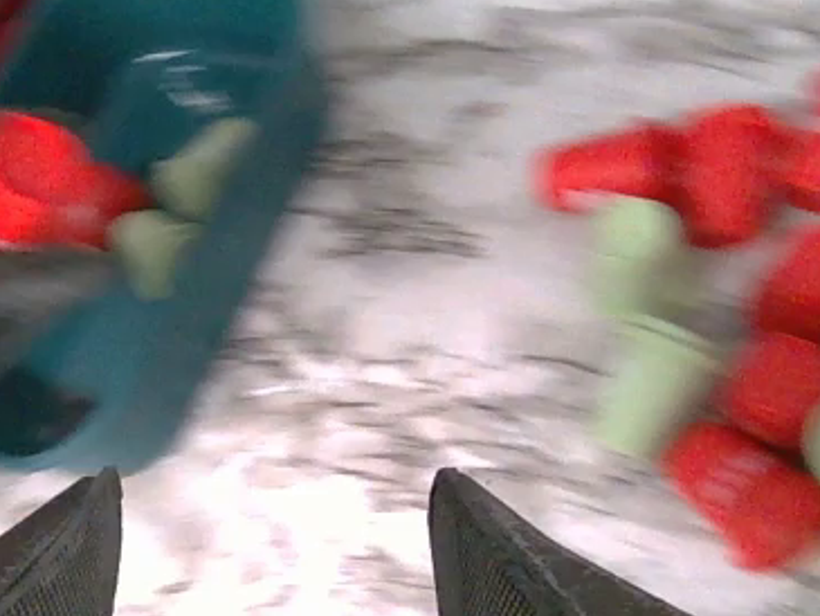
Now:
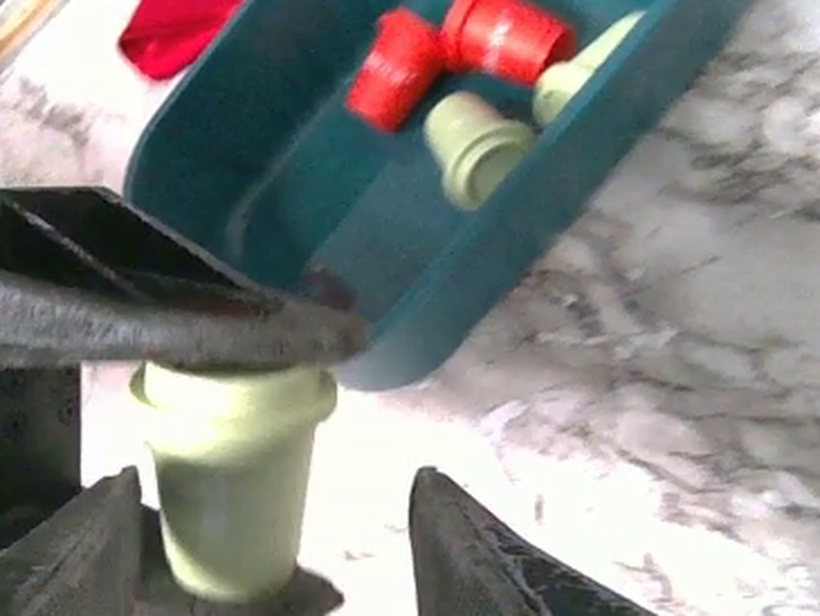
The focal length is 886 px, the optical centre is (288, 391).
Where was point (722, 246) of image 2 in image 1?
[364, 287]
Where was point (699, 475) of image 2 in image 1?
[393, 468]
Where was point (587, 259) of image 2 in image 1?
[267, 323]
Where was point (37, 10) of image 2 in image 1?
out of view
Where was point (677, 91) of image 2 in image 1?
[296, 177]
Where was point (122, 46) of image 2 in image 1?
out of view
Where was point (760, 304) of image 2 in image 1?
[403, 324]
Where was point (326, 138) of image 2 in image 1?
hidden
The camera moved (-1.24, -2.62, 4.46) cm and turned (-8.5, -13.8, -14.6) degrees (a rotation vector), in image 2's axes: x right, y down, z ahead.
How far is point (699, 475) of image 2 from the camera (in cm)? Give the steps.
Same point in image 1: (393, 468)
Lens distortion: small
Corrected for the turn = (393, 468) rotated by (8.5, 13.8, 14.6) degrees = (610, 391)
Disparity in x = 610 - 699 = -89 px
Pixels from centre = 610 - 288 = 322 px
Depth = (focal length · move right - pixels from centre · move ahead) / disparity = (886 · (-1.24) - 322 · 4.46) / (-89) = (-1098.64 - 1436.12) / (-89) = -2534.76 / (-89) = 28.5 cm
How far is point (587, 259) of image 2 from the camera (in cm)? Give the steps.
Same point in image 1: (267, 323)
Lens distortion: small
Corrected for the turn = (267, 323) rotated by (8.5, 13.8, 14.6) degrees = (520, 210)
Disparity in x = 520 - 587 = -67 px
Pixels from centre = 520 - 288 = 232 px
Depth = (focal length · move right - pixels from centre · move ahead) / disparity = (886 · (-1.24) - 232 · 4.46) / (-67) = (-1098.64 - 1034.72) / (-67) = -2133.36 / (-67) = 31.8 cm
